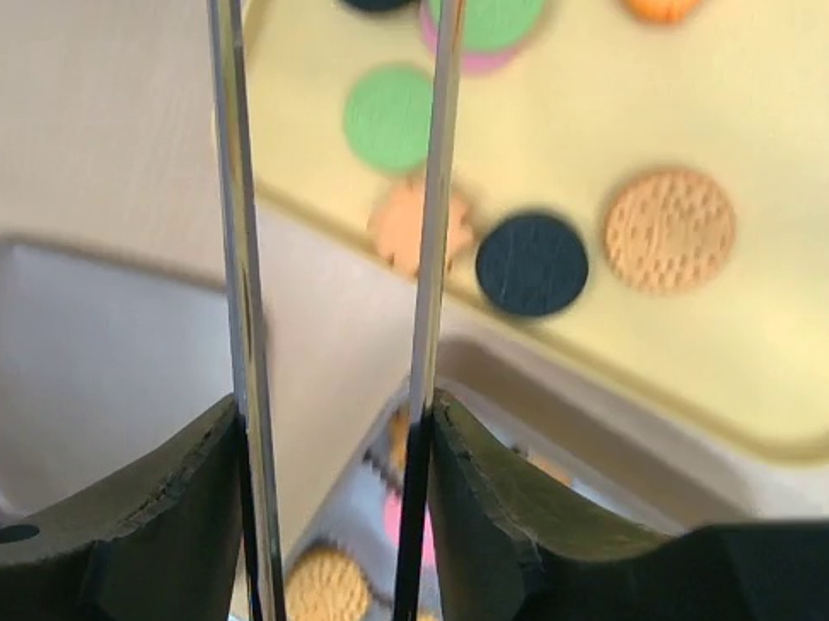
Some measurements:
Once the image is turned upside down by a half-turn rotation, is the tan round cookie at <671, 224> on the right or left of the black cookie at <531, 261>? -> Left
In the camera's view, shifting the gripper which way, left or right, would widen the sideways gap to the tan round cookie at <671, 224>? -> Left
